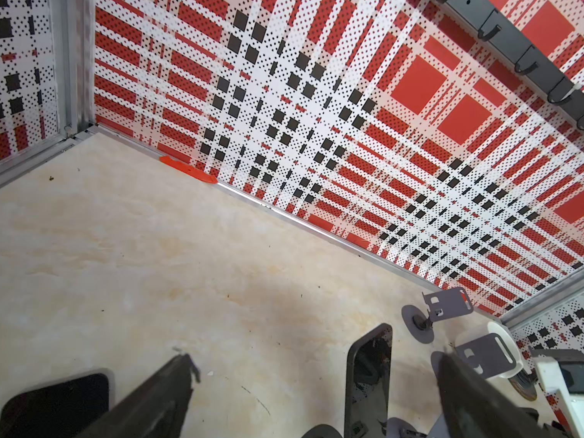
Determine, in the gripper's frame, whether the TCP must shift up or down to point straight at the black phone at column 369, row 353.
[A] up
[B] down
B

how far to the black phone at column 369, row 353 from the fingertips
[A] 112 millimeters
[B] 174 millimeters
B

